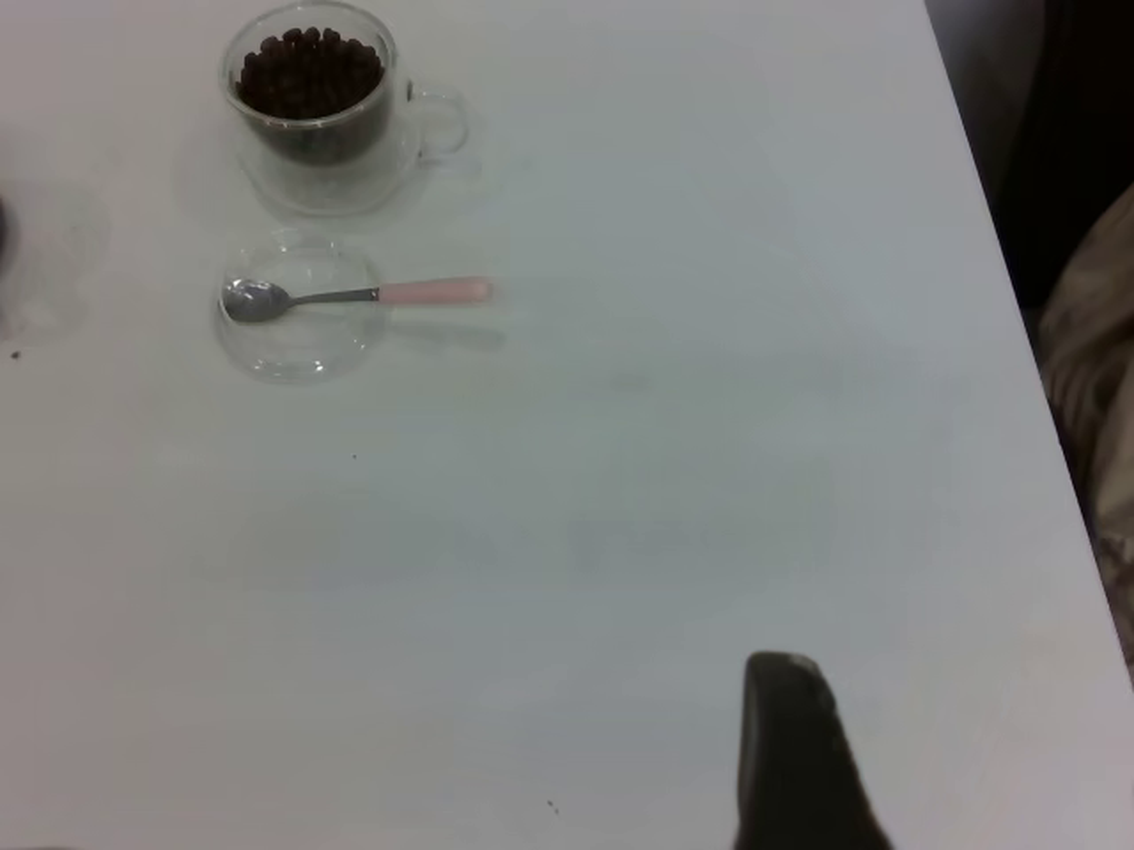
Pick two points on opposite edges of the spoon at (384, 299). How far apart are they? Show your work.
Real size ~ 13.5 cm
Edges: (222, 301), (486, 299)
Size in the image = sqrt((486 - 222)**2 + (301 - 299)**2) = 264 px
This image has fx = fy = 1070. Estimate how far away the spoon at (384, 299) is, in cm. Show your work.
Distance from the camera = focal length * real size / size in the image = 1070 * 13.5 / 264 = 54.7 cm
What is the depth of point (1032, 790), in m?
0.447
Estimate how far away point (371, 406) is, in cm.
53.0
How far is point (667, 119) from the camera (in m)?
0.620
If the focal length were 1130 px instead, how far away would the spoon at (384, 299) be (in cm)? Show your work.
Distance from the camera = focal length * real size / size in the image = 1130 * 13.5 / 264 = 57.8 cm
